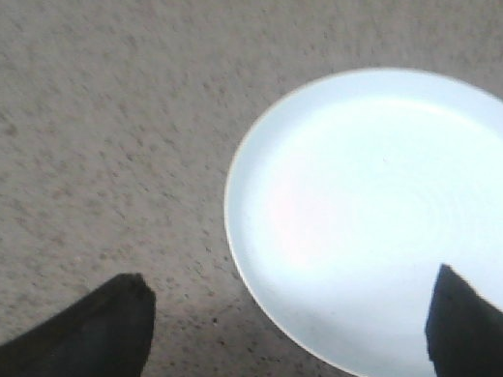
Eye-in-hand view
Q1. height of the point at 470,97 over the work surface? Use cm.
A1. 1.6 cm

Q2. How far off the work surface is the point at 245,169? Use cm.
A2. 1.8 cm

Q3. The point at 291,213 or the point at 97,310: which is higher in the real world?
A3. the point at 97,310

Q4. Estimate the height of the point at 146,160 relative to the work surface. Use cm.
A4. 0.0 cm

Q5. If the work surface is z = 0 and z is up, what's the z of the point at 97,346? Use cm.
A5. 14.1 cm

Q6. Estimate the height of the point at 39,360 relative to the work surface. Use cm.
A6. 15.5 cm

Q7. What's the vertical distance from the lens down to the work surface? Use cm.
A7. 22.9 cm

